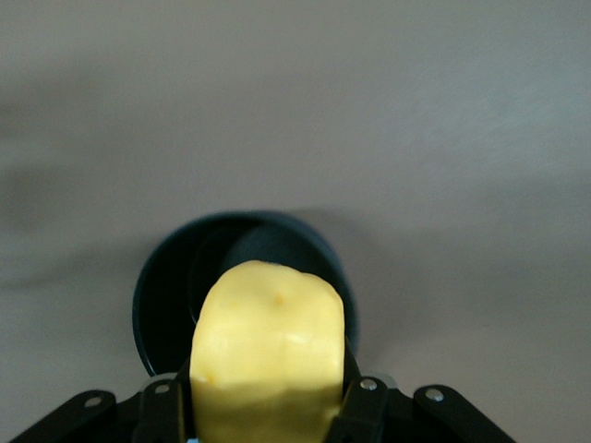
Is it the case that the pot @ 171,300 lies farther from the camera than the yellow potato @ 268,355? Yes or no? yes
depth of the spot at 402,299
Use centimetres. 32.9cm
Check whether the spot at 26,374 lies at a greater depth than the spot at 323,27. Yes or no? yes
